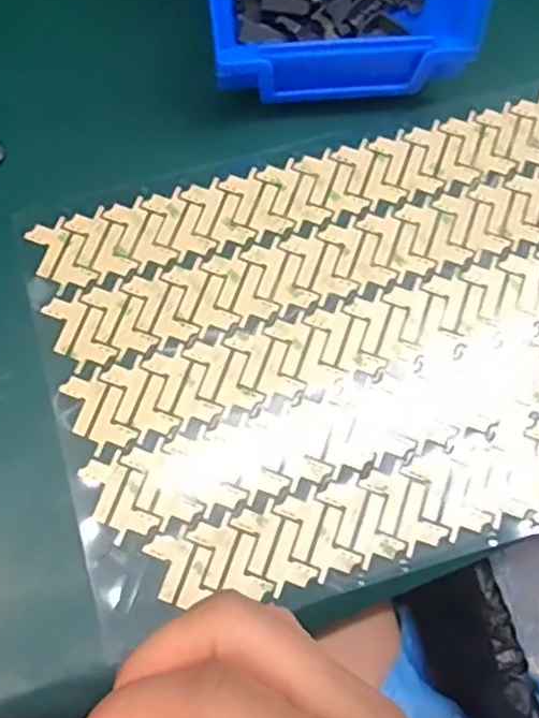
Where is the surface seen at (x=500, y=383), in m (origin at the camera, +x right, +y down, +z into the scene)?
(0.090, 0.009, 0.278)

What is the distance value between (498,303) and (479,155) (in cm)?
6.8

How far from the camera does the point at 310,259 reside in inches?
11.40

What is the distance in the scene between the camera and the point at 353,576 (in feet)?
0.840

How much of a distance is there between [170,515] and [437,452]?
4.11 inches

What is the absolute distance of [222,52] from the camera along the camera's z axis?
26.8cm

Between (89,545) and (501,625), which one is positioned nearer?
(89,545)

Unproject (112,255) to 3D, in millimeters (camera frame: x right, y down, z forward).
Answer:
(-66, -43, 288)

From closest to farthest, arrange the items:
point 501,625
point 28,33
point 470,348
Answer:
1. point 470,348
2. point 28,33
3. point 501,625

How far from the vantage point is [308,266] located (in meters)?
0.289

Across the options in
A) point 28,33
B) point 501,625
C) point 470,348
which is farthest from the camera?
point 501,625

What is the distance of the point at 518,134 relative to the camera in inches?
12.04

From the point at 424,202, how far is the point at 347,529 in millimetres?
140

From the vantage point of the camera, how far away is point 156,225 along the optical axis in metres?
0.291

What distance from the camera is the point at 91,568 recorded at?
0.254m

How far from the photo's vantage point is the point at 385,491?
10.45 inches

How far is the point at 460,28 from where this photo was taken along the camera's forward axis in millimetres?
270

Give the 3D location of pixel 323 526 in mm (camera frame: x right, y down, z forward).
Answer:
(20, 62, 261)

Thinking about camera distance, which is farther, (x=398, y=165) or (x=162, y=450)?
(x=398, y=165)

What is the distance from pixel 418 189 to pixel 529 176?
4.8 centimetres

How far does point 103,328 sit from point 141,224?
4.8cm

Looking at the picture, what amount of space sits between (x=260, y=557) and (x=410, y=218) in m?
0.151
